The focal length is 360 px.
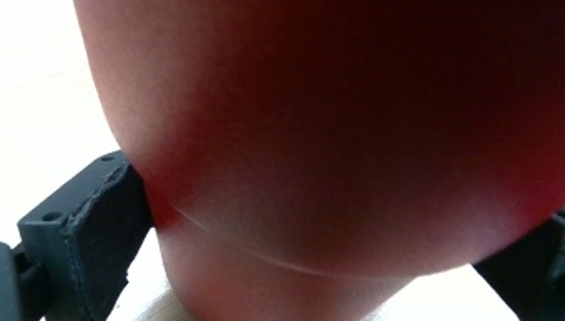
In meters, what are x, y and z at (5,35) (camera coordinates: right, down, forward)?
(-0.138, -0.062, 0.178)

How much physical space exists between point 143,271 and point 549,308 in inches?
4.31

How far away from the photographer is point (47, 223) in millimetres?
62

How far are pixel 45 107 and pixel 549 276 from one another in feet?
0.588

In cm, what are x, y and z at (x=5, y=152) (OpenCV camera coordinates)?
(-10.5, -0.3, 13.3)

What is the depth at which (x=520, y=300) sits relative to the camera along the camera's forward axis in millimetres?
77

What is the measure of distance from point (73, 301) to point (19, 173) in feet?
0.281

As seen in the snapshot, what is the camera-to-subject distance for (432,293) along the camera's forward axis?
132 mm

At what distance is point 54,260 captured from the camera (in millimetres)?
64

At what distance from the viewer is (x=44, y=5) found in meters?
0.200

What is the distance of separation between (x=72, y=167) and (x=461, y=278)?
0.156 meters

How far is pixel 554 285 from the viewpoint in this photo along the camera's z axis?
7.0cm

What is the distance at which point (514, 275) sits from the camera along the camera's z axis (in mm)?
78

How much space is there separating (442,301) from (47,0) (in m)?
0.250

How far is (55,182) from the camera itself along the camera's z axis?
0.426 ft

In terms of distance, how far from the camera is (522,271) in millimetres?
76

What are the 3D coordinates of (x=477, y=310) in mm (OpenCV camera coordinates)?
(72, 55, 132)
